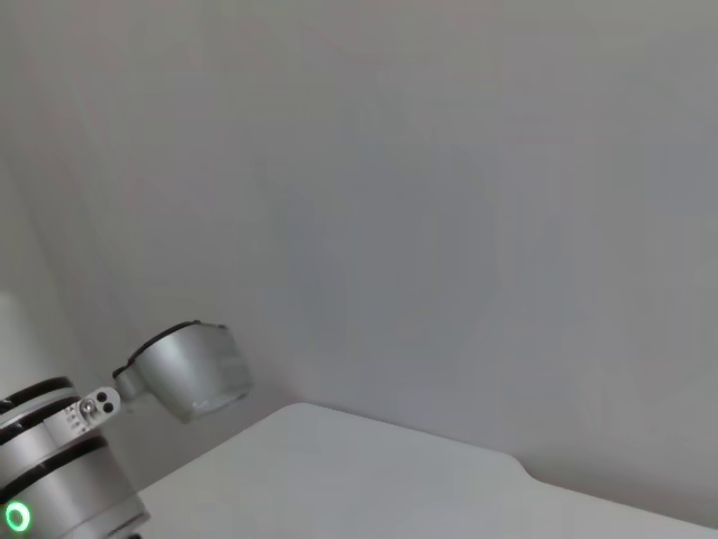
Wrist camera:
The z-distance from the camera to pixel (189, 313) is 101.9 cm.
